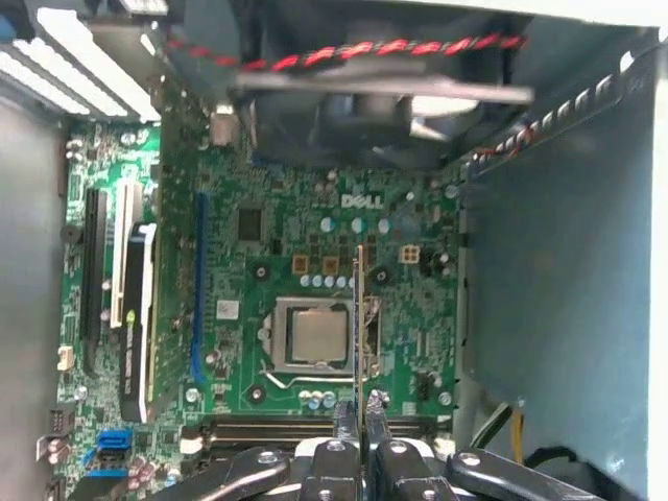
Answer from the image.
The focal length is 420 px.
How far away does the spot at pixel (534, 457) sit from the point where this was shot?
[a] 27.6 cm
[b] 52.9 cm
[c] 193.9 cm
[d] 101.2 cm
a
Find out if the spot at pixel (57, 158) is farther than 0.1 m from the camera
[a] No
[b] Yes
b
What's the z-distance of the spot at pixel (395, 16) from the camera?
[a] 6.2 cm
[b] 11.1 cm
b
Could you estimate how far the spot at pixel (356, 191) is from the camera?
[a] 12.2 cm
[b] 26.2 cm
b
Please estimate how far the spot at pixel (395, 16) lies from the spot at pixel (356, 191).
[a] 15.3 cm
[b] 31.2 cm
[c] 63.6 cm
a
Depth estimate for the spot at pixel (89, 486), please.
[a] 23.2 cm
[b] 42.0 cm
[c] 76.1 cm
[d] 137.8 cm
a
